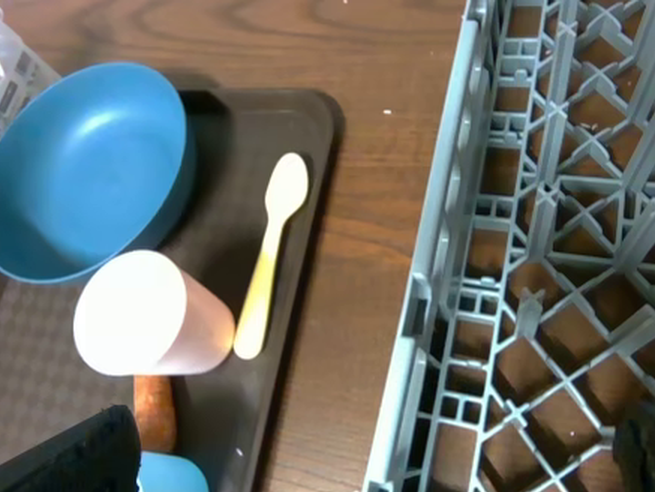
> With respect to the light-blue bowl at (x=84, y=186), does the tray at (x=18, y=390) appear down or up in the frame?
down
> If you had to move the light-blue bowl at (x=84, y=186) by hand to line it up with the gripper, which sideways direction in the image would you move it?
right
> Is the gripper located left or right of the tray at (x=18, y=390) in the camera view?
right
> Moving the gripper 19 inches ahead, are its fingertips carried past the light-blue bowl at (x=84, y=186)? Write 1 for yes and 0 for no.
1
